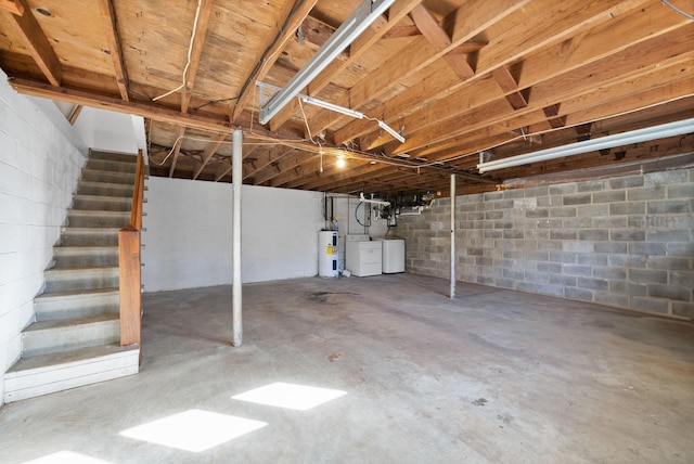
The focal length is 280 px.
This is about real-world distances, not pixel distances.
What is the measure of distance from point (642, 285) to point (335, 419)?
497 cm

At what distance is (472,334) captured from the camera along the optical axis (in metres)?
3.22

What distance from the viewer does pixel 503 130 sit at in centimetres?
303

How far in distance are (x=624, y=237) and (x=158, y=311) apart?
6930 mm

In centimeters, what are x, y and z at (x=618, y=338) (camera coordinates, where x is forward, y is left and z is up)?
(309, -297, -117)

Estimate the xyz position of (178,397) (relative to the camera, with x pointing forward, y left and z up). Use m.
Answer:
(1.98, 1.18, -1.16)

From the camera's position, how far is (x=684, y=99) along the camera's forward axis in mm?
2557

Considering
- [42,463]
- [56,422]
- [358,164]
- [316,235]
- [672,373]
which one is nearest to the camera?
[42,463]

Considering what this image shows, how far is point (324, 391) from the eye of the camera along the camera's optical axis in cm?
207

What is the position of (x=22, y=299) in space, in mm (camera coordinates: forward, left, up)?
(2055, 2356, -492)

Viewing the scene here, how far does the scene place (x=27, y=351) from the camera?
2.07 m

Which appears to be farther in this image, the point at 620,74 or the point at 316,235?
the point at 316,235

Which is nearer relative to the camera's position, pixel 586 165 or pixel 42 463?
pixel 42 463

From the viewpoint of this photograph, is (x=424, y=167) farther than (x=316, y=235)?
No

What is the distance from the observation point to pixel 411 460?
146cm

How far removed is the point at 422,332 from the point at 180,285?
472 centimetres

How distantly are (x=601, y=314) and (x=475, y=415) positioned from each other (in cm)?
348

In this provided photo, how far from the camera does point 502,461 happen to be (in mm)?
1460

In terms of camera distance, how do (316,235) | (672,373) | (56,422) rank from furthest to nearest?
(316,235), (672,373), (56,422)

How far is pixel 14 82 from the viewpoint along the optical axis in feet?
6.43

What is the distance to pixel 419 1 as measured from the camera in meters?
1.30

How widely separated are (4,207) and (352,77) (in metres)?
2.54

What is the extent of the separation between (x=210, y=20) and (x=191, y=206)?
4.79m
